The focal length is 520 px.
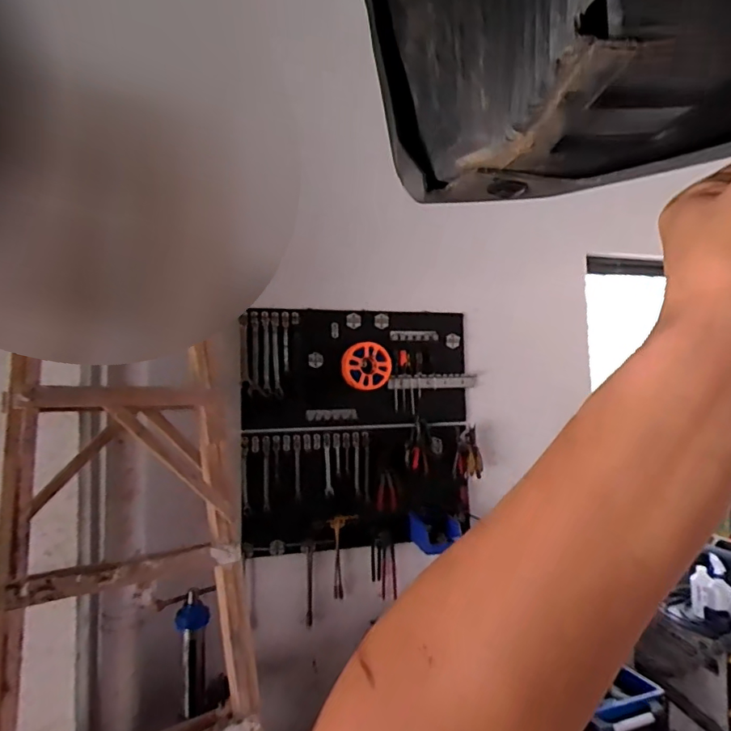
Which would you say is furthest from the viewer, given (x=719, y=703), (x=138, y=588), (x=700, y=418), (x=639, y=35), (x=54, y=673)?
(x=719, y=703)

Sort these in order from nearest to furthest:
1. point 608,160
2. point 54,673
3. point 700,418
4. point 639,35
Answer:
point 639,35 → point 700,418 → point 608,160 → point 54,673

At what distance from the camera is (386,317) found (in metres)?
2.035

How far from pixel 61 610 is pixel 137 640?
33.2 cm

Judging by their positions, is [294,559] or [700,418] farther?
[294,559]

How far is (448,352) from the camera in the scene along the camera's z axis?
2.063 metres

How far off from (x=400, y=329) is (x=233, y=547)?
3.408 feet

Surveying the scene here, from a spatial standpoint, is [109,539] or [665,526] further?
[109,539]

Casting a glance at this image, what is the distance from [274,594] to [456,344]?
1.141 m

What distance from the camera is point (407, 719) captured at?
0.195 m

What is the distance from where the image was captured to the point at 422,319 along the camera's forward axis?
6.759ft

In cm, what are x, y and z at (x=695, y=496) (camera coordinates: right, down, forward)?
(11.3, 4.5, 18.0)

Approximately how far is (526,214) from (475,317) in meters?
0.476

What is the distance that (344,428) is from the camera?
1925mm

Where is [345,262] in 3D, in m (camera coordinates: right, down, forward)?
(-0.073, -0.382, 1.938)

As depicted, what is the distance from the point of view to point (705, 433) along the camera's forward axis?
17.8cm

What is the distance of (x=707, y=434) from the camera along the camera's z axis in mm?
178

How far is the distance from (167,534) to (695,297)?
1.613 metres

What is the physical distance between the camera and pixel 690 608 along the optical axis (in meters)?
1.845

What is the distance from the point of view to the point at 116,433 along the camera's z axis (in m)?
1.262

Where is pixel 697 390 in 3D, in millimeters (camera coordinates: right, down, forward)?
(113, 9, 178)

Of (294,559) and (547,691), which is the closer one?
(547,691)

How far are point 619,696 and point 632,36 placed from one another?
1937mm
